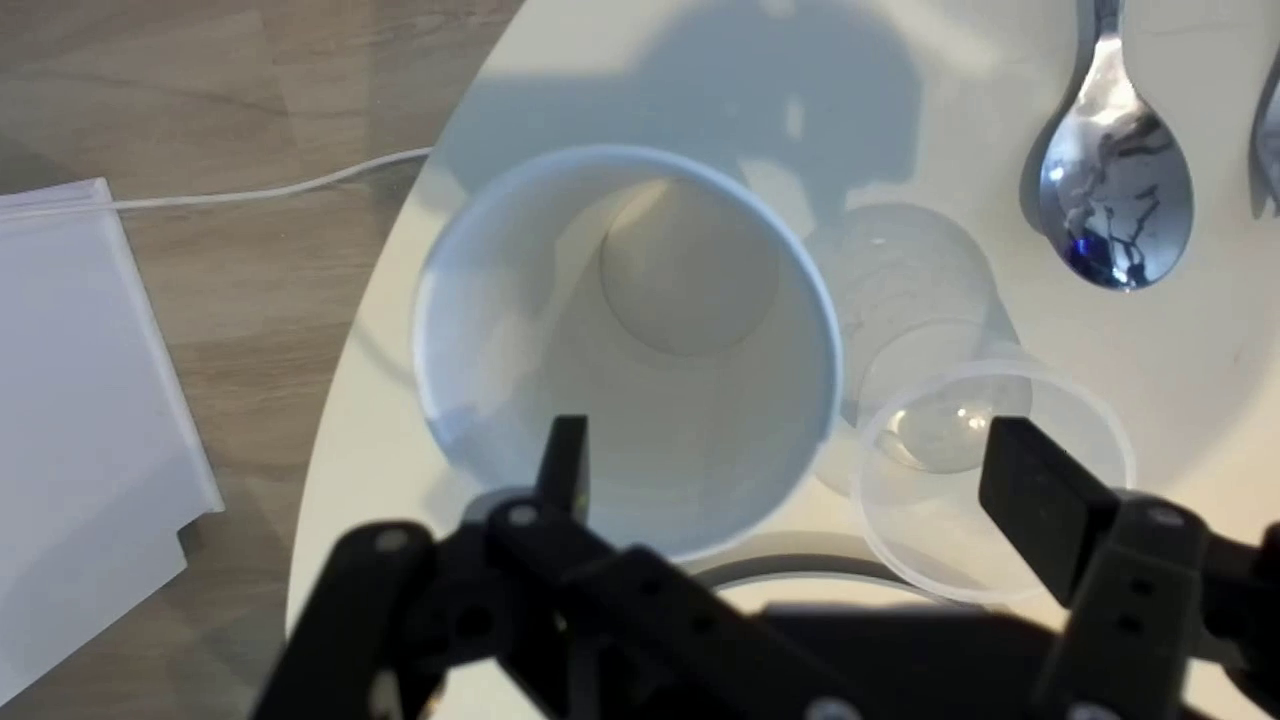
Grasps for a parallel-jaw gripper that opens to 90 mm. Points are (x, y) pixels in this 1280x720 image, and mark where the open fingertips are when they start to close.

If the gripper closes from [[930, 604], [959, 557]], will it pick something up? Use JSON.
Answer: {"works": true}

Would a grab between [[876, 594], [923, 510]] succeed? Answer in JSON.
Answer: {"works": false, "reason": "blocked"}

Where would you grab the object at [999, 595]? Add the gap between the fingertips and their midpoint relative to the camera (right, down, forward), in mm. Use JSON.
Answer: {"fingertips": [[928, 610], [964, 551]], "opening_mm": 29, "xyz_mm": [112, 82, 274]}

